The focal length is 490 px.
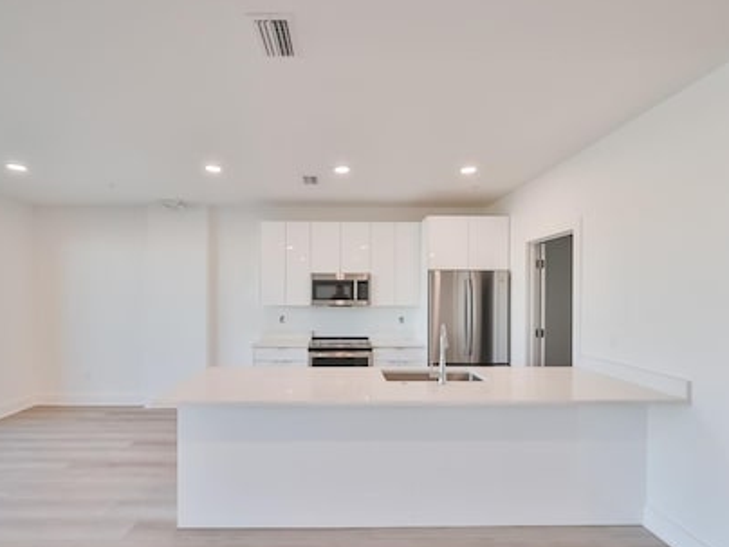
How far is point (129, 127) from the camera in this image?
326 cm

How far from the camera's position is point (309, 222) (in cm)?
574

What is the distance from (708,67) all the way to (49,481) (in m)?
4.86

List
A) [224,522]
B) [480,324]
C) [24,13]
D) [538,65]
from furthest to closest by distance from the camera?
[480,324]
[224,522]
[538,65]
[24,13]

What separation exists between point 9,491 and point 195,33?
3.36 m

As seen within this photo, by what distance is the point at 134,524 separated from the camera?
113 inches

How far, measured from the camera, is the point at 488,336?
5107 millimetres

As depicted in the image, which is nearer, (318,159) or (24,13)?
(24,13)

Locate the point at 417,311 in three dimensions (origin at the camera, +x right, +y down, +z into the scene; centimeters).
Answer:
(65, 48, 609)

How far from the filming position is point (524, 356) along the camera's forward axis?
15.4 feet

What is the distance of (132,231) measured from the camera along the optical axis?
615 cm

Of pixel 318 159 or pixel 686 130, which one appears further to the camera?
pixel 318 159

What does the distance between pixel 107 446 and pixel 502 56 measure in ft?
14.5

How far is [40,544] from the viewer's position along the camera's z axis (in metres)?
2.61

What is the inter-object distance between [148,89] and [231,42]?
29.5 inches

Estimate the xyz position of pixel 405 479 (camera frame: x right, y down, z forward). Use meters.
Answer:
(0.25, 1.27, 2.96)

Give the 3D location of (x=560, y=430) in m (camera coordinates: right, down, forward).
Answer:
(1.21, 0.98, 3.03)

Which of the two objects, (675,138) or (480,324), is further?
(480,324)

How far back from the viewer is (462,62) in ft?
7.75

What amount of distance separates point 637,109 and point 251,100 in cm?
224

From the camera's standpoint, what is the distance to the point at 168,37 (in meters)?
2.13

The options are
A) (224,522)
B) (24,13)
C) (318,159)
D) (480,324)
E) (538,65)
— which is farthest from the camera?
(480,324)

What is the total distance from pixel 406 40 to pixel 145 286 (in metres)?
4.98
